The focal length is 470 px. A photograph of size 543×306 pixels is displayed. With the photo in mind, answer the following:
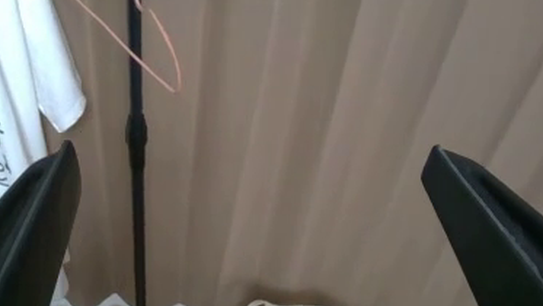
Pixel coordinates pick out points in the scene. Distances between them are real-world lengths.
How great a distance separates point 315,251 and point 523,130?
0.529 metres

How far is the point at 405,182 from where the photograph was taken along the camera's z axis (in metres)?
1.075

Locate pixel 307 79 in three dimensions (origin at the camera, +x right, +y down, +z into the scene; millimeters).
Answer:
(65, -137, 911)

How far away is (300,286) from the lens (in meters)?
1.288

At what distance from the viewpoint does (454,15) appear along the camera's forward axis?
0.835 m

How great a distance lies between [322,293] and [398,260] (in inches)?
9.07

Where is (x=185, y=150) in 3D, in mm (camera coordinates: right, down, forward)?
(-192, -5, 1037)

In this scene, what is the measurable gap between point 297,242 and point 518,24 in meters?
0.647

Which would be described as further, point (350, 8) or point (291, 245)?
point (291, 245)

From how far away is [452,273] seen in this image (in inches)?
50.90

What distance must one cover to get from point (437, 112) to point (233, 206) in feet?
1.537

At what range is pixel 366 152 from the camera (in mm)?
1017

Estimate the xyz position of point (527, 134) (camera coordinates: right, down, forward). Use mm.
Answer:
(511, -34, 1011)

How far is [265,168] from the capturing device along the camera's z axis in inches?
41.26

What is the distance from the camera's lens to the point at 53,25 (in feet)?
2.447

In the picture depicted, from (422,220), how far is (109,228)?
2.527 feet

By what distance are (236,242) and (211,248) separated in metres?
0.075

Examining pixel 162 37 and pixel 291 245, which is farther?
pixel 291 245

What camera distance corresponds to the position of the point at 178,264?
1272mm

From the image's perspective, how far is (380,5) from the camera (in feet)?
2.687
